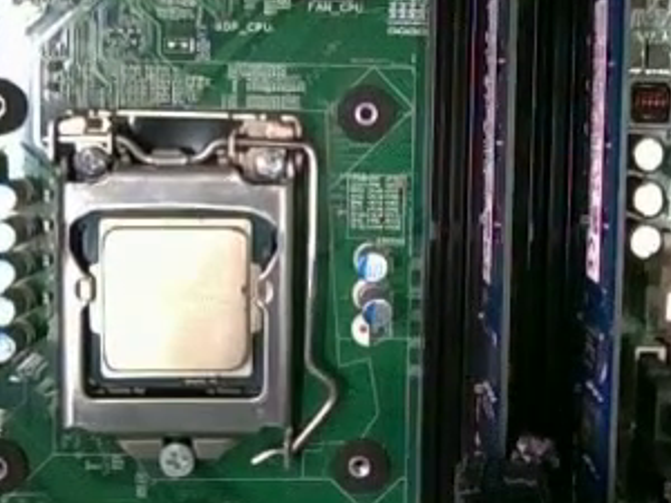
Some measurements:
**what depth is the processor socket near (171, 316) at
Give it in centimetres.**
roughly 17.9 centimetres

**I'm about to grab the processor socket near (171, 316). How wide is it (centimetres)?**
roughly 3.1 centimetres

